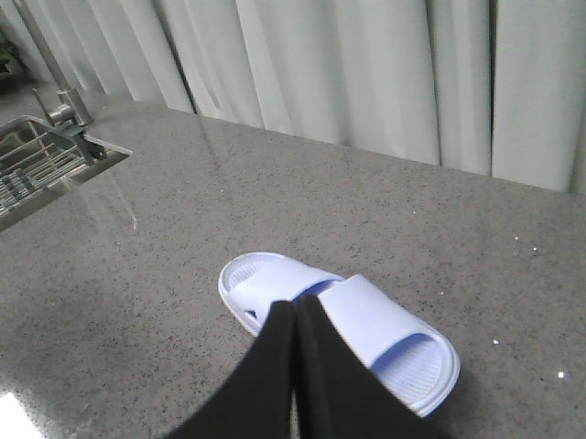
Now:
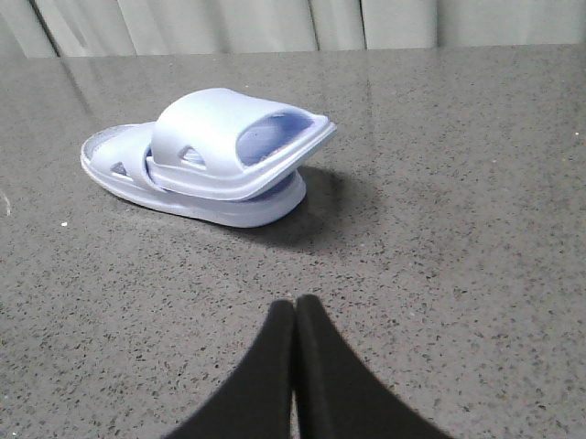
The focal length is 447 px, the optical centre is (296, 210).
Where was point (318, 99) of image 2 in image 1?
[435, 240]
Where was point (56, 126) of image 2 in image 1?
[194, 212]
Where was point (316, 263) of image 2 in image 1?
out of view
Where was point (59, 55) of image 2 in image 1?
[196, 112]
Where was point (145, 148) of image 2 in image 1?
hidden
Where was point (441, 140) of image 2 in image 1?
[561, 341]
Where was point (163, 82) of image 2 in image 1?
[288, 175]
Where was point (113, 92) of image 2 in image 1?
[243, 178]
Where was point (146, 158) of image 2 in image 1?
hidden
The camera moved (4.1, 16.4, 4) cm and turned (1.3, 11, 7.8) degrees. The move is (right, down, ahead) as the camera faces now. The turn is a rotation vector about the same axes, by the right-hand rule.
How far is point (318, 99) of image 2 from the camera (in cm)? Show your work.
Same point in image 1: (435, 240)
Lens distortion: small
Without the rotation = (435, 240) rotated by (-1.3, -11, -7.8) degrees = (349, 236)
Disparity in y = 236 - 99 = 137 px
Pixels from centre = 236 - 210 = 26 px
Depth = (focal length * move down - pixels from centre * move ahead) / disparity = (447 * 16.4 - 26 * 4) / 137 = (7330.8 - 104) / 137 = 7226.8 / 137 = 52.8 cm
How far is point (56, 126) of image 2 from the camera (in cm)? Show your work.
Same point in image 1: (194, 212)
Lens distortion: small
Without the rotation = (194, 212) rotated by (-1.3, -11, -7.8) degrees = (101, 243)
Disparity in y = 243 - 126 = 117 px
Pixels from centre = 243 - 210 = 33 px
Depth = (focal length * move down - pixels from centre * move ahead) / disparity = (447 * 16.4 - 33 * 4) / 117 = (7330.8 - 132) / 117 = 7198.8 / 117 = 61.5 cm
